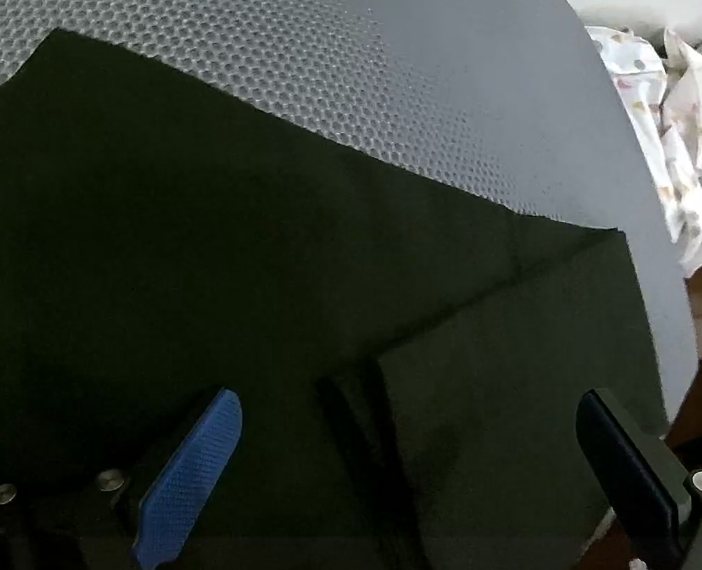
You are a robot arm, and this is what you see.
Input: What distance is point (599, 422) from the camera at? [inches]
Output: about 3 in
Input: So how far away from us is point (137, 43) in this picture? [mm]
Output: about 127 mm
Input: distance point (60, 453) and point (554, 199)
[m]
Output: about 0.30 m
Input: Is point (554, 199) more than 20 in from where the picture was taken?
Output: no
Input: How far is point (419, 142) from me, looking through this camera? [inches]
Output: about 8 in
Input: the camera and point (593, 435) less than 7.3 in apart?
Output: yes
